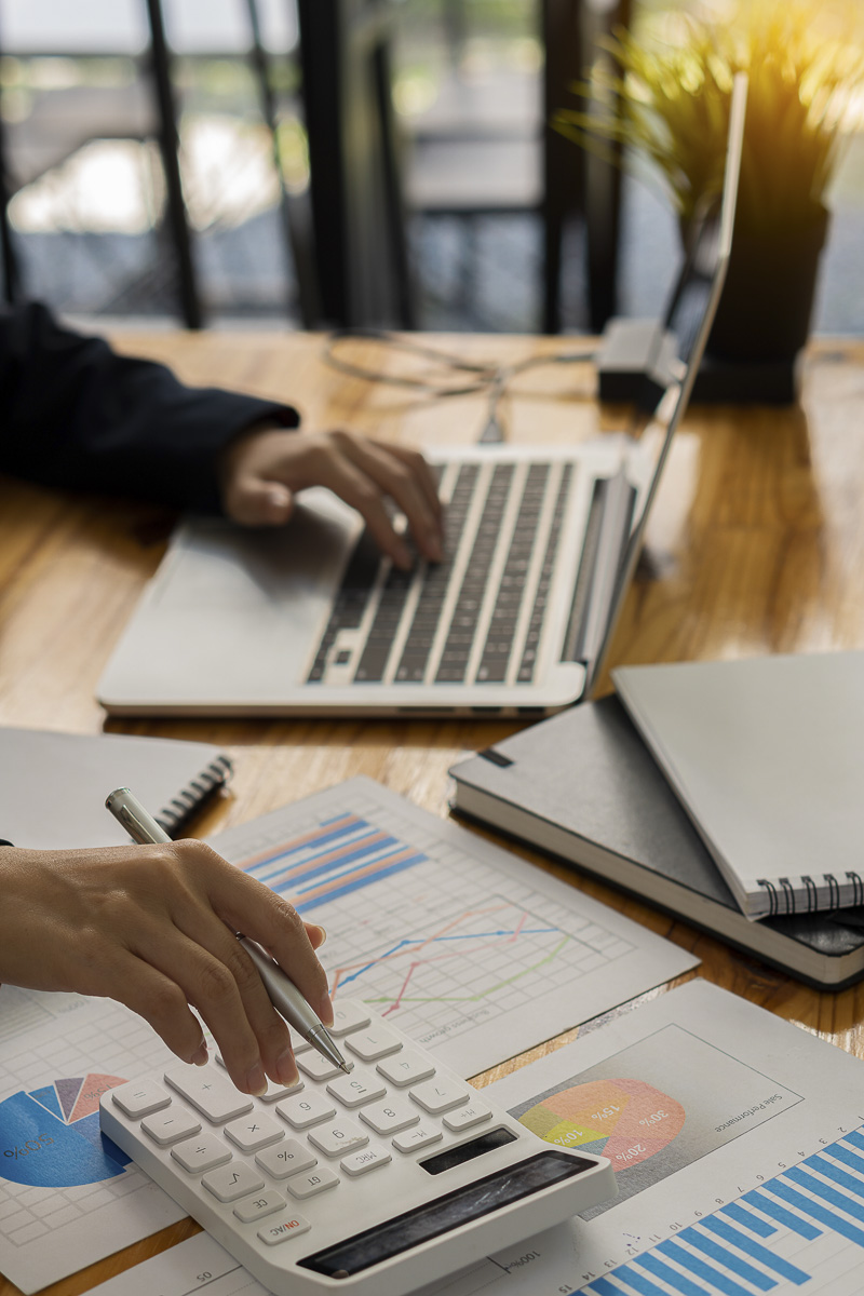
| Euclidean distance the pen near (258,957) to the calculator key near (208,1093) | 5 cm. |
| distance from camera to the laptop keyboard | 103 cm. |
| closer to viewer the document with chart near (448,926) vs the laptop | The document with chart. |
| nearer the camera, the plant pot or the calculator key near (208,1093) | The calculator key. |
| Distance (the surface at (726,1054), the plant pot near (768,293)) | 64 cm. |
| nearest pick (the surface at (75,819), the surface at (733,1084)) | The surface at (733,1084). |
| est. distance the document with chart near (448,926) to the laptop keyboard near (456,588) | 26 cm. |
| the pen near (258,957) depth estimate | 71 cm. |
